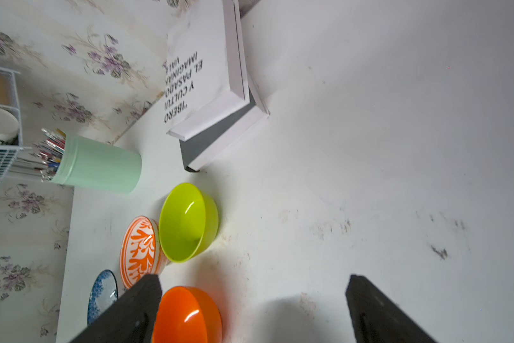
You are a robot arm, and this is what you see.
Question: right shift needed to reach the plain lime bowl near (188, 215)? Answer yes or no.
Answer: No

Question: Say how far the tool tip is from the plain orange bowl near (188, 320). [millimetres]
Answer: ~291 mm

Question: What's the approach-axis offset to the plain lime bowl near (188, 215) from the fingertips in millimetres?
Answer: ~235 mm

